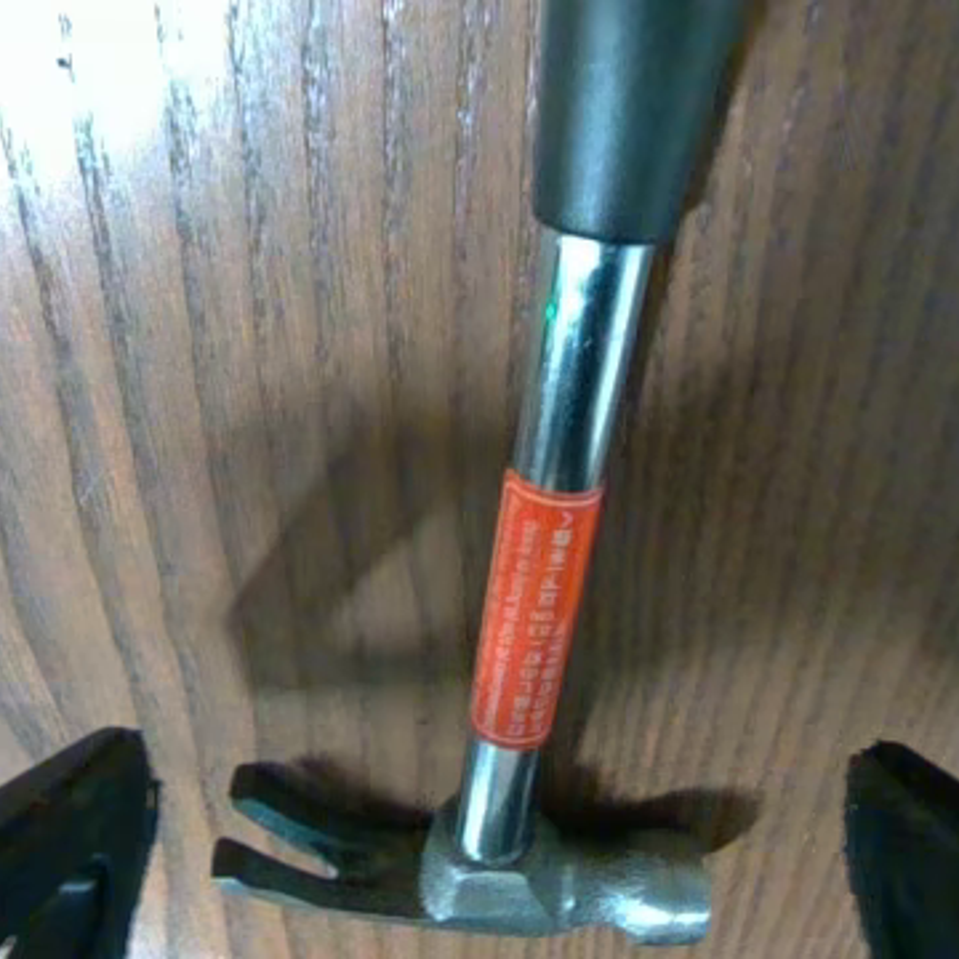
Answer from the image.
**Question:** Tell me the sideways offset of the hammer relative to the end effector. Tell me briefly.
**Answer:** 0.003 metres left to line up with the hammer.

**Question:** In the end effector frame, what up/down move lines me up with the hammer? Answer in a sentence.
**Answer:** Moving 0.023 metres down aligns it.

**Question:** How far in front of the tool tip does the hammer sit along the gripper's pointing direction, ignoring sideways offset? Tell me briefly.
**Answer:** 0.008 metres from the fingertips.

